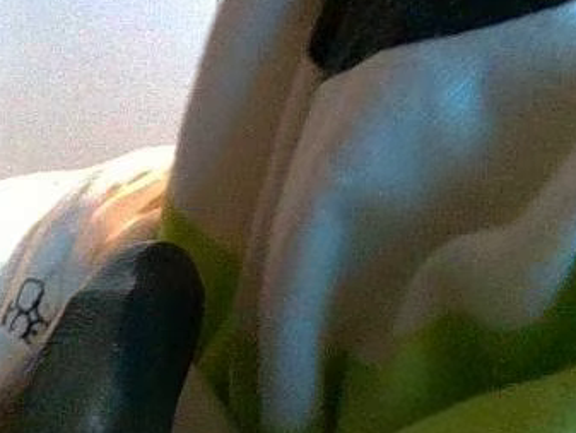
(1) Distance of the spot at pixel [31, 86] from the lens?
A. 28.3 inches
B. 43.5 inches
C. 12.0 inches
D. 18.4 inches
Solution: C
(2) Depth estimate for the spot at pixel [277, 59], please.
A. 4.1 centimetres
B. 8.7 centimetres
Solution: B
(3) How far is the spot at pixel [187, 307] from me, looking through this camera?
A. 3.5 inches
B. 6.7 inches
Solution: A
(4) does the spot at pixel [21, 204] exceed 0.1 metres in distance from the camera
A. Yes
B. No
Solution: A
